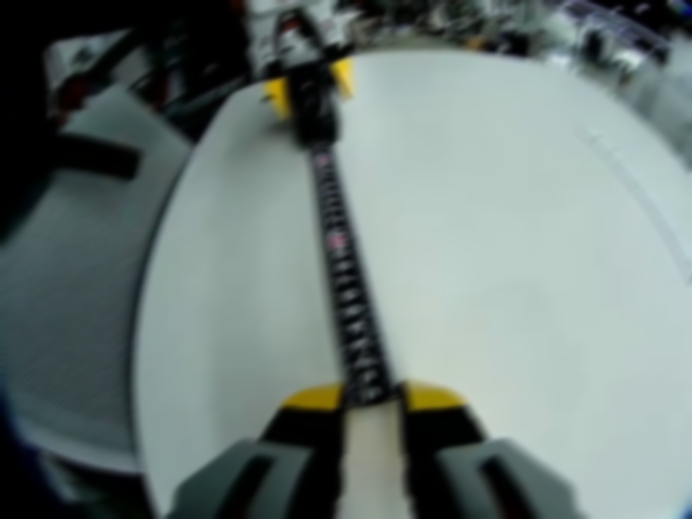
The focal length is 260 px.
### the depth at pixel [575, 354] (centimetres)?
Roughly 10.6 centimeters

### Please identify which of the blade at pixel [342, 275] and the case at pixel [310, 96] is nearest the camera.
The blade

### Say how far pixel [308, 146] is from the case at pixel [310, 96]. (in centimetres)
Roughly 5.5 centimeters

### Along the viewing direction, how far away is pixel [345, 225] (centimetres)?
Roughly 17.4 centimeters

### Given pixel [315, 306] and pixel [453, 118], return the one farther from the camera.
Pixel [453, 118]

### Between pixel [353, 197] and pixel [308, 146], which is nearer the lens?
Pixel [353, 197]

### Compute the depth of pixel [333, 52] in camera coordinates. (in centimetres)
Roughly 20.8 centimeters

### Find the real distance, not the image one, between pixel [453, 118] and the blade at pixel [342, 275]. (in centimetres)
Roughly 24.9 centimeters

